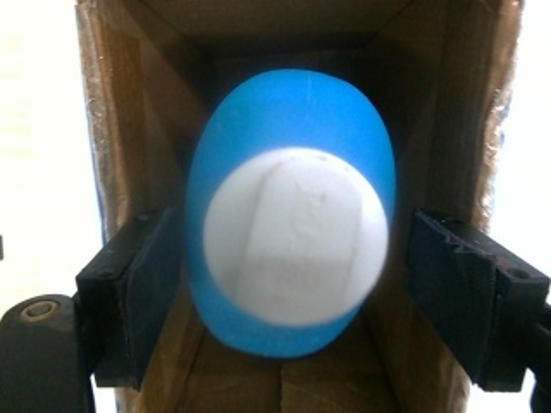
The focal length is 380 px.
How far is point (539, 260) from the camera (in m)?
0.256
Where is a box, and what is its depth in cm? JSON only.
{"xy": [420, 50], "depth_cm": 12.6}
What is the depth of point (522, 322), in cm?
6.5
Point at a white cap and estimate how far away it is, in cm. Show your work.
Location: (297, 231)
Edge pixels: (204, 237), (386, 237)
Span in the image = 386 - 204 = 182 px
Actual span ≈ 3.5 cm
Distance = focal length · actual span / span in the image = 380 · 3.5 / 182 = 7.3 cm
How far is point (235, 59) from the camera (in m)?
0.227
